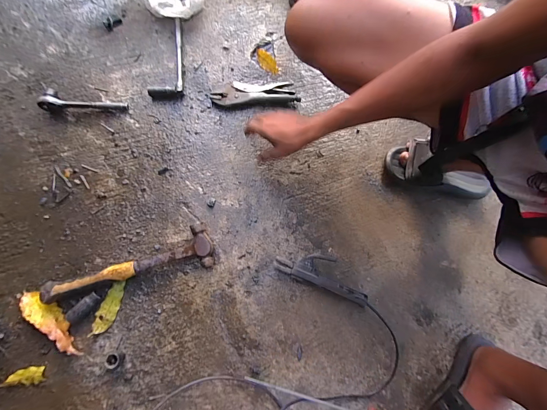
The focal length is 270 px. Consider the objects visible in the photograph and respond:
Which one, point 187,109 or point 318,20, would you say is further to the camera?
point 187,109

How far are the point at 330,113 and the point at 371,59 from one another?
108 millimetres

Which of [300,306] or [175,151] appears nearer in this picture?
[300,306]

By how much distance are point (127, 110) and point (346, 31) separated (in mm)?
502

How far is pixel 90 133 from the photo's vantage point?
0.614 m

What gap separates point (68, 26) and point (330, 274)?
87.3cm

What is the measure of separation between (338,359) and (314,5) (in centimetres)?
62.5

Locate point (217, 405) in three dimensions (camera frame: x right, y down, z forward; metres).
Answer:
(-0.103, 0.369, 0.493)

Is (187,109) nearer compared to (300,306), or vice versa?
(300,306)

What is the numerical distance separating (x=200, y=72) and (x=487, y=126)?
59.3cm

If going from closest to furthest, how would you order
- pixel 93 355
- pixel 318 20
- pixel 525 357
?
pixel 318 20, pixel 93 355, pixel 525 357

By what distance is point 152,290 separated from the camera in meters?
0.539

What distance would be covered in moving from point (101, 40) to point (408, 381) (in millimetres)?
1034

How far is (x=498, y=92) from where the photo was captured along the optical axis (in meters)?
0.362

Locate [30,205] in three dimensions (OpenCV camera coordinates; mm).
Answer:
(-516, 2, 571)

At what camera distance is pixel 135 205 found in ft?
1.899

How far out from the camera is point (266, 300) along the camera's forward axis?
53.8 centimetres

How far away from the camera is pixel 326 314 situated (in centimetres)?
54.1

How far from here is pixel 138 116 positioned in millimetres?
624

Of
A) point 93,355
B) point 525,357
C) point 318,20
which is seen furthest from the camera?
point 525,357

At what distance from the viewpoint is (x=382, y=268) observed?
58.4 cm

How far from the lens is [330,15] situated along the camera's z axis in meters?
0.416

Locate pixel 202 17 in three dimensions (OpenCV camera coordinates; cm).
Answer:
(-18.1, -48.1, 68.9)
